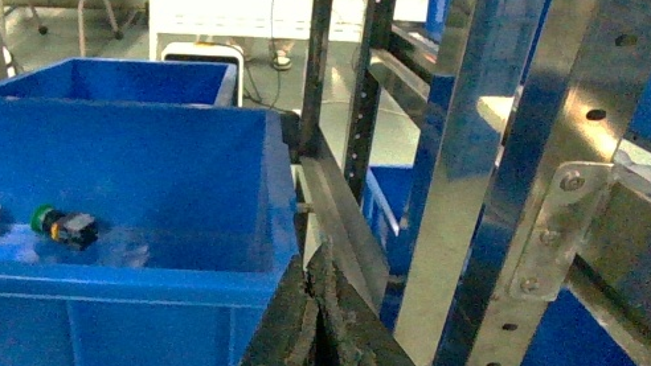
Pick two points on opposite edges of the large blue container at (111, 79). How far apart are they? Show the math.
Real span ≈ 35.9 cm
Opposite edges: (15, 76), (235, 84)
Apparent span = sqrt((235 - 15)^2 + (84 - 76)^2) = 220 px
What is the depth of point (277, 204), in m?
0.411
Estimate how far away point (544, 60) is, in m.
0.349
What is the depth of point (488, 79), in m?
0.296
